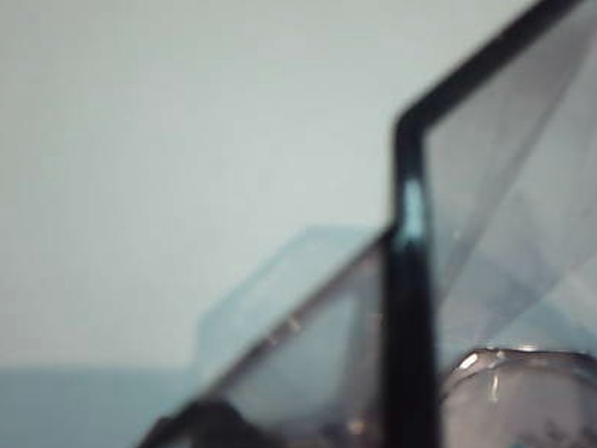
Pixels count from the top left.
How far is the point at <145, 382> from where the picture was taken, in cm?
14.4
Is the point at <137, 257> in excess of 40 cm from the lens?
nope
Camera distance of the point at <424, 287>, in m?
0.152
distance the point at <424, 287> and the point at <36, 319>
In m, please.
0.085
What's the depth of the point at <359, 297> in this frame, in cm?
15.1
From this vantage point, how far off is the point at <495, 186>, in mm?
162
